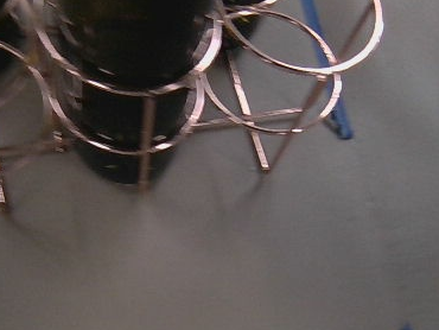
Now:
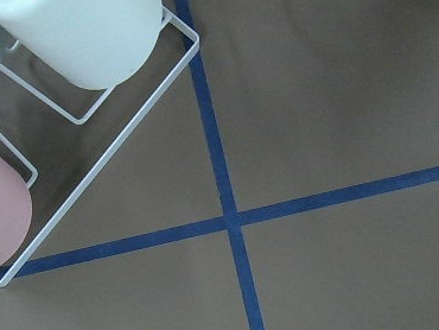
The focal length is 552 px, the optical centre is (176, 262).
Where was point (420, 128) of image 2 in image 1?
out of view
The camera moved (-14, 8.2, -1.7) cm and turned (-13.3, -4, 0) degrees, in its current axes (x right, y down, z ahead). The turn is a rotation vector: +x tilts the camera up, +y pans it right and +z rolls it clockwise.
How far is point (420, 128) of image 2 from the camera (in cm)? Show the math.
Same point in image 1: out of view, so can't triangulate
Depth by eye ≈ 38.2 cm
